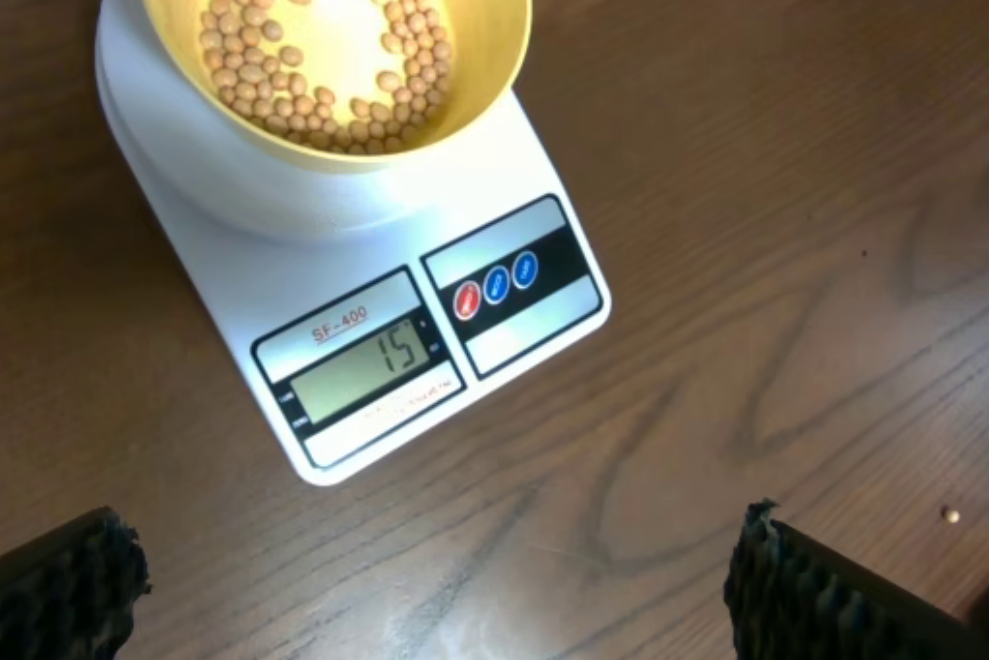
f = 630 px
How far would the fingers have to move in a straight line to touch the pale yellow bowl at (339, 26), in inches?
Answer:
~7.8in
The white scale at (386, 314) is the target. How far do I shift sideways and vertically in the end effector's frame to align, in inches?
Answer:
0.8in left and 1.1in down
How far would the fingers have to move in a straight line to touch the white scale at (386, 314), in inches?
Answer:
~6.1in
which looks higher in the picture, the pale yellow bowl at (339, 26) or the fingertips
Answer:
the pale yellow bowl at (339, 26)
